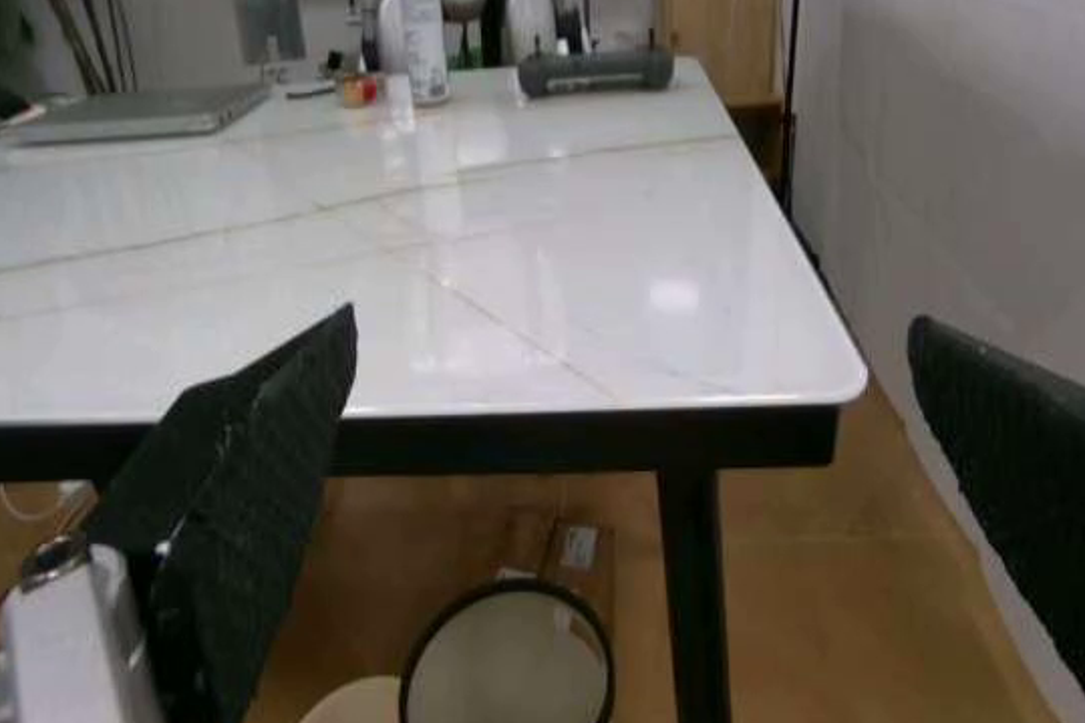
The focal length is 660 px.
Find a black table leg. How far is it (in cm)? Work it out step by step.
Location: (697, 550)
Edge pixels: (668, 615), (722, 611)
Apparent size = sqrt((722 - 668)^2 + (615 - 611)^2) = 54 px
True size ≈ 4.2 cm
Distance = focal length * true size / apparent size = 660 * 4.2 / 54 = 51.3 cm
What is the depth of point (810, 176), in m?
2.224
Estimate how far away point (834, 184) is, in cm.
197.9
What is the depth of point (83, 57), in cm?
253.1
